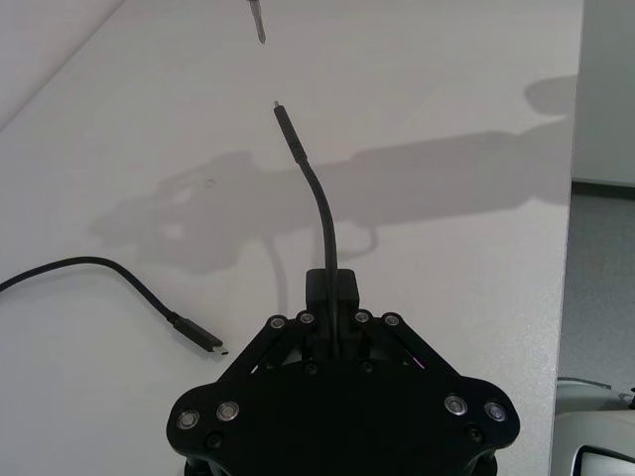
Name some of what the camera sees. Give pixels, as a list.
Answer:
- cable [322, 204]

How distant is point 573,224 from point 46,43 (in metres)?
1.249

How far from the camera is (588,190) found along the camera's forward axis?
116.8cm

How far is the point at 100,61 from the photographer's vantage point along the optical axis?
45.0 centimetres

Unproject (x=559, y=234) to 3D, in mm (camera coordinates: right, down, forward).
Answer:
(150, -3, 239)

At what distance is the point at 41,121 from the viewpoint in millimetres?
394

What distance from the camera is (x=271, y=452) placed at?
9.0cm

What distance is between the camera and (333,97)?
33.7 cm

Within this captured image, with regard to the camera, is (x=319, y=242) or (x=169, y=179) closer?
(x=319, y=242)

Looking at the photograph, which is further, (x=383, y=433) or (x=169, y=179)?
(x=169, y=179)

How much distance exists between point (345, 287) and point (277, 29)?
37.2cm

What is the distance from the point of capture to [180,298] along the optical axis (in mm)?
245

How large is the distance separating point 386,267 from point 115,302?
0.576 ft

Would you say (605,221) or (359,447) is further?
(605,221)

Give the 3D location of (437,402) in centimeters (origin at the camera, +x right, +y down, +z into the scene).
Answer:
(3.2, 4.2, 10.2)

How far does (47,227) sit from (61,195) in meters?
0.032

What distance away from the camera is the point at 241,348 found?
0.220 meters

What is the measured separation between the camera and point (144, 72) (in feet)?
1.405
